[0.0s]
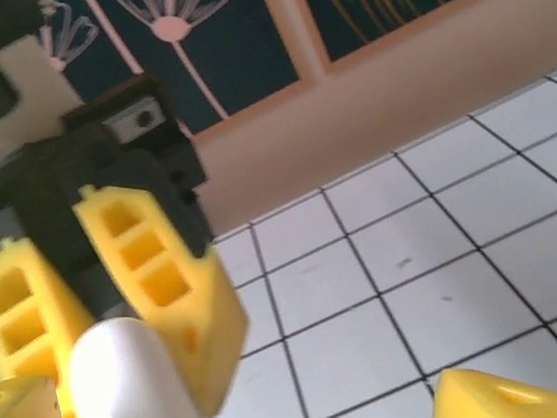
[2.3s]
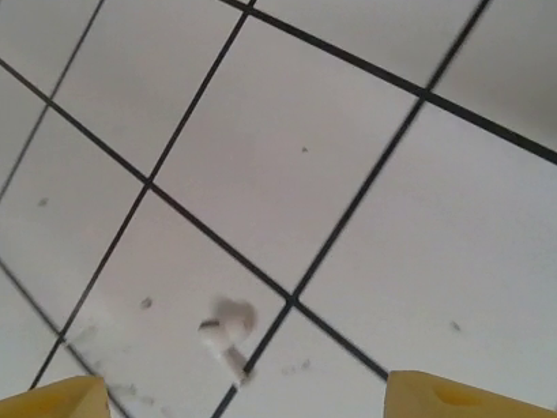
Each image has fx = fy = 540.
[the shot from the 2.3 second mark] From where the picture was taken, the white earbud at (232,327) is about 24 cm away.
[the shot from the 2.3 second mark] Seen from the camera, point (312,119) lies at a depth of 24 cm.
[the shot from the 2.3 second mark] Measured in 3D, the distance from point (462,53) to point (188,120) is 13 cm.
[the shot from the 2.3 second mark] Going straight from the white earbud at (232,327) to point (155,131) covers 11 cm.
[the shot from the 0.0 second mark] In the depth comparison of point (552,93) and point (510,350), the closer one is point (510,350).
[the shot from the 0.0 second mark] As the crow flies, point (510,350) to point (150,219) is 37 cm.
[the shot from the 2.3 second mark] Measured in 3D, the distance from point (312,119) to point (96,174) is 13 cm.
